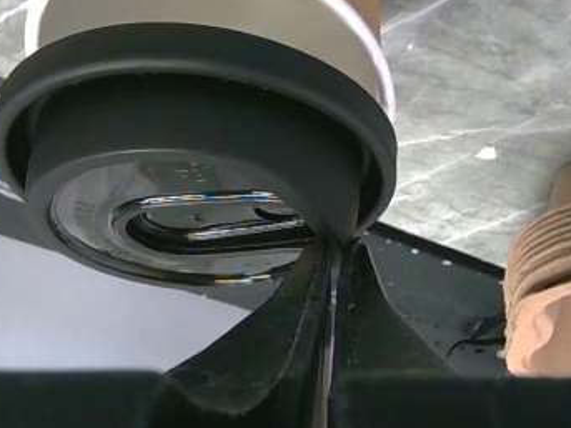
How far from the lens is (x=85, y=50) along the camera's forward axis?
118 millimetres

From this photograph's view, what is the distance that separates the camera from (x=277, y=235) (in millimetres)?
156

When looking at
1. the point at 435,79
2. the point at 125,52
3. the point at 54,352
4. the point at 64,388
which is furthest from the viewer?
the point at 54,352

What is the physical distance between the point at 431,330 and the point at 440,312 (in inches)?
0.86

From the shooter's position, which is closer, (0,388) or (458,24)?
(0,388)

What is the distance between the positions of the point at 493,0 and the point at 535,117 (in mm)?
62

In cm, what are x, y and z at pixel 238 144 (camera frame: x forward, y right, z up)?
(11.9, -0.8, 1.3)

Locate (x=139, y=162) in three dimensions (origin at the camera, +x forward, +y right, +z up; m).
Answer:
(0.130, -0.028, 0.010)

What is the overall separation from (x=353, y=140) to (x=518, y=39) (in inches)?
5.33

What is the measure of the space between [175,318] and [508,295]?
0.26 m

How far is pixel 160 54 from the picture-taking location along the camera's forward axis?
114 millimetres

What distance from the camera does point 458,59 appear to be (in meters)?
0.25

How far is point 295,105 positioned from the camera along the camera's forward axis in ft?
0.41

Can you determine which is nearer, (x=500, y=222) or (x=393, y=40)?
(x=393, y=40)

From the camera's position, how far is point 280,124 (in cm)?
12.3

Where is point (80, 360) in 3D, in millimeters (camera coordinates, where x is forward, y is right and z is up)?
(549, -161, -116)

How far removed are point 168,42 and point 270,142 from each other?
25 mm

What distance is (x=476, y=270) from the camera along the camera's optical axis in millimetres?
364

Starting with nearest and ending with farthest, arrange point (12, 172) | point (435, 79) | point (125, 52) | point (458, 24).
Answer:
point (125, 52), point (12, 172), point (458, 24), point (435, 79)

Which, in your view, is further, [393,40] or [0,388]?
[393,40]

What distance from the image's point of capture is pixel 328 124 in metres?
0.13

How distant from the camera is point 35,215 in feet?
0.47

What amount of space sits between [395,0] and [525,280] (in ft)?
0.39
